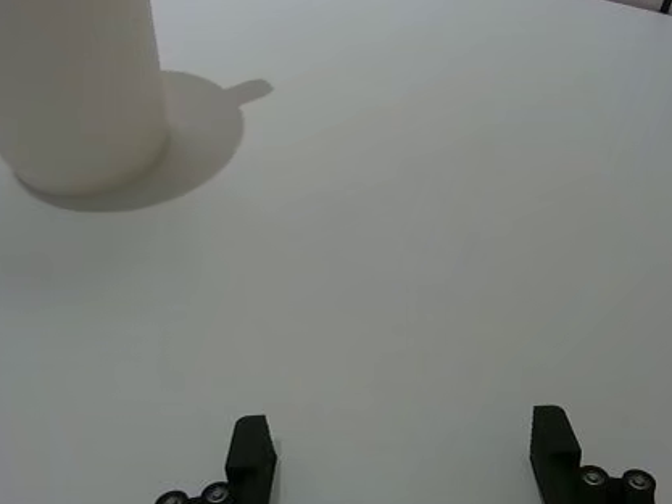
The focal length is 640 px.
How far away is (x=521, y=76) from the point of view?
288mm

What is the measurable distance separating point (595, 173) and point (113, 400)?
0.201 m

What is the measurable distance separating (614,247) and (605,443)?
0.246 feet

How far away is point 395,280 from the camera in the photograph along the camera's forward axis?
236 mm

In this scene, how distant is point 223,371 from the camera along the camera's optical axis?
22.1 cm

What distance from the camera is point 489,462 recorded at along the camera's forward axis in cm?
19.6

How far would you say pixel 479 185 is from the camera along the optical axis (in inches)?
10.05

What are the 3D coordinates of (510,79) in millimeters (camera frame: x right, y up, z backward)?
(81, 80, -287)

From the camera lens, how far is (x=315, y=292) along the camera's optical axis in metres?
0.235

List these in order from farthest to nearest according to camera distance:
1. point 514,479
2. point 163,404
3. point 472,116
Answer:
point 472,116 → point 163,404 → point 514,479

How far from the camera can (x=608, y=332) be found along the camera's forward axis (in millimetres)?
218

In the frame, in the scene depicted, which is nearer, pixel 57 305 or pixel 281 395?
pixel 281 395

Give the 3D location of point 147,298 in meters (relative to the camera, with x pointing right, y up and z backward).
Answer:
(-0.069, -0.017, -0.239)

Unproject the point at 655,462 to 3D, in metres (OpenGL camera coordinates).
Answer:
(0.102, -0.068, -0.195)

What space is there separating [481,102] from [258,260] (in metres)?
0.123

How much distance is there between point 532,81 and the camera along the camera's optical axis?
0.937 feet

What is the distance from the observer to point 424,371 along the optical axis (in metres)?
0.217

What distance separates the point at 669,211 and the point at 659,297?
4.0 centimetres

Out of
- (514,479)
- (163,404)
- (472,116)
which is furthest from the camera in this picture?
(472,116)

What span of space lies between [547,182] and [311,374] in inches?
4.81

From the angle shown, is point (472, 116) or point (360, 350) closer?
point (360, 350)

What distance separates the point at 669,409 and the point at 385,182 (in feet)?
0.442

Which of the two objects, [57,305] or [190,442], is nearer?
[190,442]
